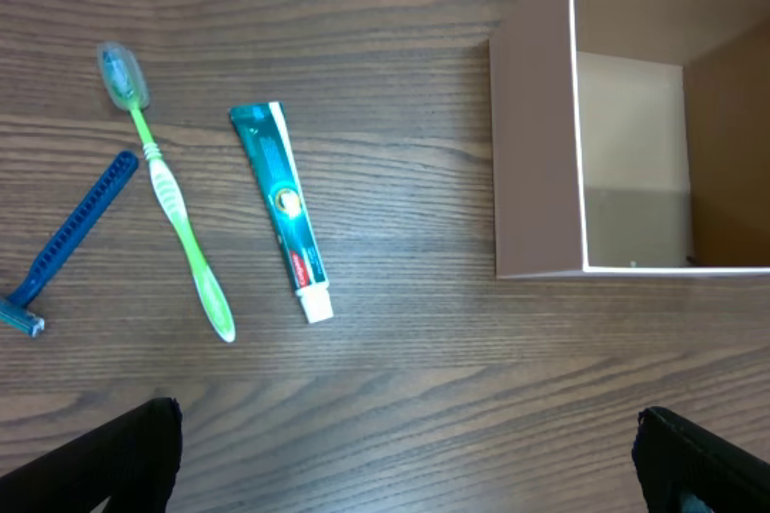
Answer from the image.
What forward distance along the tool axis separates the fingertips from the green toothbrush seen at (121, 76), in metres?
roughly 0.210 m
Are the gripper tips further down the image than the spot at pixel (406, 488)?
no
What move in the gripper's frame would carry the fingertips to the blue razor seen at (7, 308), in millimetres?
left by 213 mm, down by 59 mm and forward by 135 mm
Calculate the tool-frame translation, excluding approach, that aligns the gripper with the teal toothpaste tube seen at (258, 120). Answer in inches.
left by 3.8 in and up by 0.8 in
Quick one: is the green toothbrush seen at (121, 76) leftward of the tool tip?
yes
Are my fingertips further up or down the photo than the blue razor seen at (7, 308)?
down
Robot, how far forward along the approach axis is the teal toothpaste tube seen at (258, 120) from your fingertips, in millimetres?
roughly 232 mm
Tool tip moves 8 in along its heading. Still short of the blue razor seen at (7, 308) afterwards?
no
